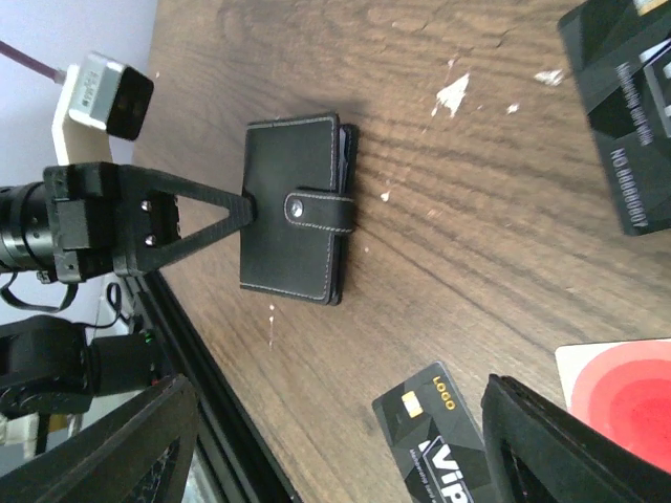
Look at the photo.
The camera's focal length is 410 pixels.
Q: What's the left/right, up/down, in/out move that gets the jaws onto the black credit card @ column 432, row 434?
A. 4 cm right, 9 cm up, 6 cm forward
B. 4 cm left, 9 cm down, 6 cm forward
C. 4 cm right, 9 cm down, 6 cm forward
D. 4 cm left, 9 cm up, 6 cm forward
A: C
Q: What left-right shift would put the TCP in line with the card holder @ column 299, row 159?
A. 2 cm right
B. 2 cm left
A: B
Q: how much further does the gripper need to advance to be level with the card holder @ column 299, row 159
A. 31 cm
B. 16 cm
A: B
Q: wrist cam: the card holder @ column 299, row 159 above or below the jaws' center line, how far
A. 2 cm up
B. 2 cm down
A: A
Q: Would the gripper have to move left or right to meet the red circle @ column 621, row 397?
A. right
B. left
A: A
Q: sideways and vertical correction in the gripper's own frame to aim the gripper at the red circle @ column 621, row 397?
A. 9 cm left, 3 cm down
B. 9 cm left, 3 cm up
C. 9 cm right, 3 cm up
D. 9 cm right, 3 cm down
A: D
